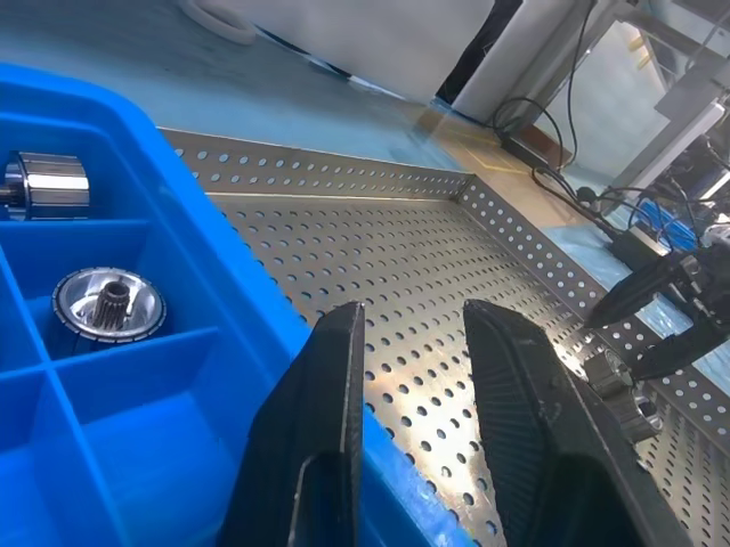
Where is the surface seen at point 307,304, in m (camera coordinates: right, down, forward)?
(-0.031, 0.017, 0.241)

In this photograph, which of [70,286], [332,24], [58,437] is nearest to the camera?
[58,437]

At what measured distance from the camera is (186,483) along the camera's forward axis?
0.140m

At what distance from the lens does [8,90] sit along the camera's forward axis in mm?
157

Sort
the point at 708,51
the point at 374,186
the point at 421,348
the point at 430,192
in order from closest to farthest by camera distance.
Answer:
the point at 421,348
the point at 374,186
the point at 430,192
the point at 708,51

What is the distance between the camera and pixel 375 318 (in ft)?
0.879

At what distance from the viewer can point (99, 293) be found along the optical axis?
141mm

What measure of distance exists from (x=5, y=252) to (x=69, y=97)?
69 mm

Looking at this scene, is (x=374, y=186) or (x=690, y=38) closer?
(x=374, y=186)

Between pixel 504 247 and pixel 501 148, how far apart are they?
57.5 centimetres

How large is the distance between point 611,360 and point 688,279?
0.294ft

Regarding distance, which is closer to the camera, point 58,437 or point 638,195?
point 58,437

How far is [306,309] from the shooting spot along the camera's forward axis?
238 mm

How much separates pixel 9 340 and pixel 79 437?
0.040 metres

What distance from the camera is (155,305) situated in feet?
0.498

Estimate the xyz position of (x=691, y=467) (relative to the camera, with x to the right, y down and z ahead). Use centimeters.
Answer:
(24.7, 14.7, 33.3)

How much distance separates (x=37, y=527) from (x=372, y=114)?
58.8 centimetres

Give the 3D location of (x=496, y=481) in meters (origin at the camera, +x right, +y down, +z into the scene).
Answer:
(0.022, 0.035, 0.075)

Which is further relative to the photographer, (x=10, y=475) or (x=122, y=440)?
(x=122, y=440)

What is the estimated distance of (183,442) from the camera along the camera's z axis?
0.486ft

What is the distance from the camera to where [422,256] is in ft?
1.196

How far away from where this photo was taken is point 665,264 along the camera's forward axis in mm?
359

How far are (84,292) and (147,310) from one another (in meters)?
0.019
